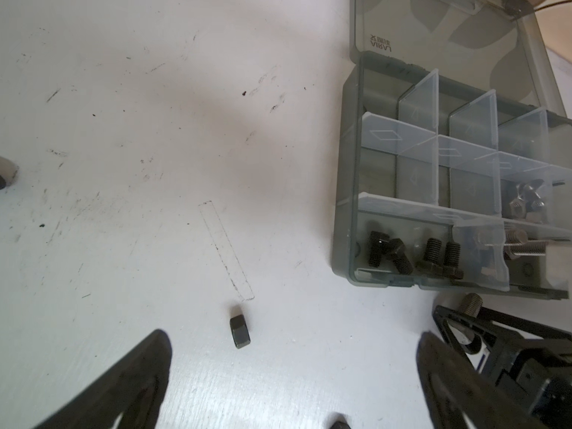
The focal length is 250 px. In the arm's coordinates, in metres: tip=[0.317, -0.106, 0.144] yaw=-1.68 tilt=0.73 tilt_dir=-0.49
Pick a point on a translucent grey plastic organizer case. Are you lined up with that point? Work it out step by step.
Translucent grey plastic organizer case: pixel (457, 128)
Spot straight below the gripper: (247, 296)
Error right in the image: about 0.240 m
Error up in the image: about 0.172 m
Image right, in the arm's axes = (cos(yaw), sin(yaw)) = (cos(-1.68), sin(-1.68)) = (-0.109, -0.994)
Image up, in the arm's axes = (-sin(yaw), cos(yaw)) = (0.994, -0.109)
Move = error right * image right + error up * image up = 0.240 * (-0.109, -0.994) + 0.172 * (0.994, -0.109) = (0.145, -0.257) m
Goal = tip + move = (0.317, -0.106) + (0.145, -0.257) = (0.462, -0.363) m
Length of the move = sqrt(0.145^2 + (-0.257)^2) = 0.295 m
Lined up (within 0.02 m)? 0.295 >= 0.02, so no
